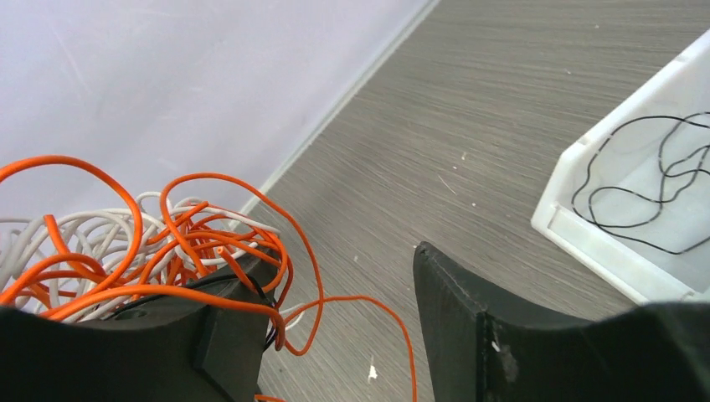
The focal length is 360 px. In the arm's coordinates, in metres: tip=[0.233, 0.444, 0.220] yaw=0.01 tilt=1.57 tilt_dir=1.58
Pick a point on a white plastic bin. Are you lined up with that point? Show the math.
White plastic bin: at (654, 275)
Going straight down, the gripper lands at: (469, 371)
Offset right in the picture ≈ 0.134 m
Offset up in the picture ≈ 0.028 m
Picture right, in the arm's axes = (cos(yaw), sin(yaw)) = (cos(0.01), sin(0.01)) = (1.000, 0.010)
Picture up, in the arm's axes = (-sin(yaw), cos(yaw)) = (-0.010, 1.000)
Move = offset right × picture right + offset up × picture up = 0.134 × (1.000, 0.010) + 0.028 × (-0.010, 1.000) = (0.134, 0.029) m
New position = tip + move = (0.233, 0.444) + (0.134, 0.029) = (0.367, 0.473) m
Distance to move = √(0.134² + 0.029²) = 0.137 m
Lined up (within 0.02 m)? 0.137 ≥ 0.02, so no
